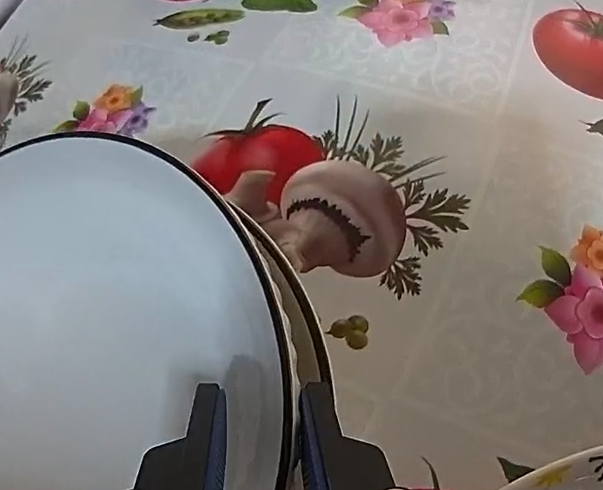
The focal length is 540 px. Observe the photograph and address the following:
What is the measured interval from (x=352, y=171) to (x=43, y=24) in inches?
10.26

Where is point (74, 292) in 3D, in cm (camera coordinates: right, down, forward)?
(-7.0, 1.5, 15.5)

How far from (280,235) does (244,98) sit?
8.0cm

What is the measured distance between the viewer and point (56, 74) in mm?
295

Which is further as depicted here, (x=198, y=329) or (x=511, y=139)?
(x=511, y=139)

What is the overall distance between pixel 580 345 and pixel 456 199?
7.5 cm

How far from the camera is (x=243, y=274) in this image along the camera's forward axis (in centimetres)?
13.2

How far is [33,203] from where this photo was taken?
159 millimetres

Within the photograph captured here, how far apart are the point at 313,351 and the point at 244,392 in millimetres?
20

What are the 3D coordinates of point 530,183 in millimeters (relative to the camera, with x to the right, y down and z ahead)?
(95, -25, 206)

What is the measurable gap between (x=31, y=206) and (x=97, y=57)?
17.1cm

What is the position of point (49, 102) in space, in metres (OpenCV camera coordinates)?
(-0.147, -0.086, 0.283)

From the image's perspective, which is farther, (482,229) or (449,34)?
(449,34)

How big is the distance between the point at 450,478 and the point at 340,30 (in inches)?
8.57

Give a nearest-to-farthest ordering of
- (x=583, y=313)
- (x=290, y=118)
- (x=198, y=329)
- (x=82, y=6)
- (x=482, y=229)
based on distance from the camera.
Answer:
(x=198, y=329), (x=583, y=313), (x=482, y=229), (x=290, y=118), (x=82, y=6)

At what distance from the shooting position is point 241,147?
0.239 m

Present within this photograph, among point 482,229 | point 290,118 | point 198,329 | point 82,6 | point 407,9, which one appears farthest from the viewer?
point 82,6

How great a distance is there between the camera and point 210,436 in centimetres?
9.5

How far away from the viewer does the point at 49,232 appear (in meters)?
0.159

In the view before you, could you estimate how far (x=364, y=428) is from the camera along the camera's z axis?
0.174 metres

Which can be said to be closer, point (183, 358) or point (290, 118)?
point (183, 358)

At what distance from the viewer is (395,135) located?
0.746 ft

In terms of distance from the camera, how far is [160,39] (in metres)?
0.289
